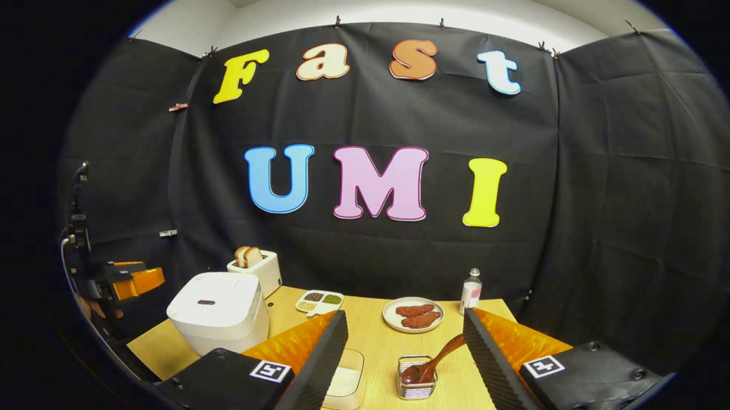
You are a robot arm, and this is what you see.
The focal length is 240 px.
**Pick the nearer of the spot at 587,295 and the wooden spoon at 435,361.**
wooden spoon at 435,361

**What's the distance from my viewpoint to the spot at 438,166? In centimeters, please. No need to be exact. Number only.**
86

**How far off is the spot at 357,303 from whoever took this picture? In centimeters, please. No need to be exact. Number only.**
79

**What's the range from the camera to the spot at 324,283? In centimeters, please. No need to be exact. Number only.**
97

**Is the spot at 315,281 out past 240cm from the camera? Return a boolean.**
False

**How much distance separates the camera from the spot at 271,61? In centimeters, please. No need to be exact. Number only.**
84

